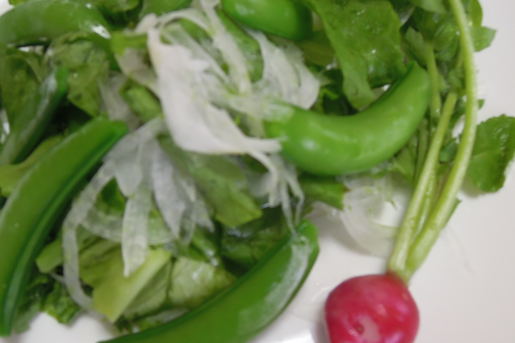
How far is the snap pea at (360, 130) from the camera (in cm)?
15.0
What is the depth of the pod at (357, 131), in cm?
15.0
